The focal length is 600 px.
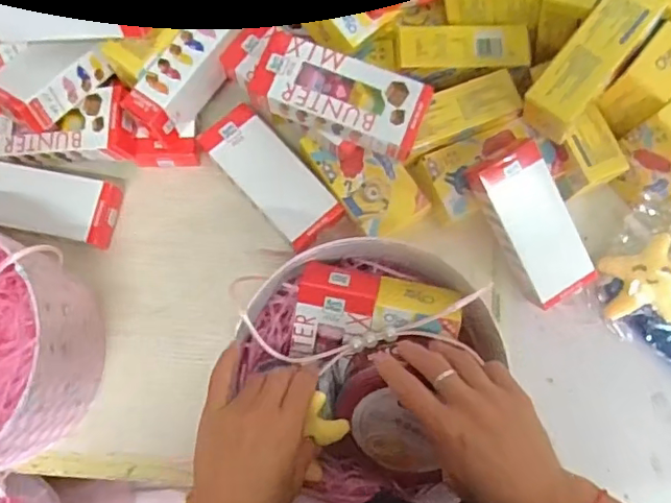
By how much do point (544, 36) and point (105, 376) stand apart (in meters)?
0.556

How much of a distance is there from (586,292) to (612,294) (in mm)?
24

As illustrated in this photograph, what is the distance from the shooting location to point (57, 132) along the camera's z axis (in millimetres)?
592

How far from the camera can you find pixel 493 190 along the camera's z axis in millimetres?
550

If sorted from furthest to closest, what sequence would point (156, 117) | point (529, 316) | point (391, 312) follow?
1. point (529, 316)
2. point (156, 117)
3. point (391, 312)

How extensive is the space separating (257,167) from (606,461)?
0.462 m

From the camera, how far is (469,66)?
0.601m

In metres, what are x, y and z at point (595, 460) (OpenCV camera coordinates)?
(0.263, 0.212, 0.605)

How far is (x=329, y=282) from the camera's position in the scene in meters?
0.496

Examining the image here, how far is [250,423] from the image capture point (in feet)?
1.373

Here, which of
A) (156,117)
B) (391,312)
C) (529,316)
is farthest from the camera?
(529,316)

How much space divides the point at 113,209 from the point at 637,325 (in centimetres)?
54.9

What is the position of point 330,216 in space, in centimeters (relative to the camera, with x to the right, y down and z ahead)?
(-0.5, -3.5, 60.4)

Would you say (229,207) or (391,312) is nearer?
(391,312)

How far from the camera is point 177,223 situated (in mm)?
644

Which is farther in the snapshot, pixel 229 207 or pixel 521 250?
pixel 229 207

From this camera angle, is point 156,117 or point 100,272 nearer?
point 156,117

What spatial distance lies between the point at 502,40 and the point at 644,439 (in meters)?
0.429

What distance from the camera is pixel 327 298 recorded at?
1.613ft

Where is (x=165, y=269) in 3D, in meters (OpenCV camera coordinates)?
(-0.179, 0.019, 0.630)

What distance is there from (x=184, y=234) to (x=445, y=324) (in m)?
0.305

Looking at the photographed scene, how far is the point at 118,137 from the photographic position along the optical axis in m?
0.588

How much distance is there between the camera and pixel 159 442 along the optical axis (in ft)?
1.938
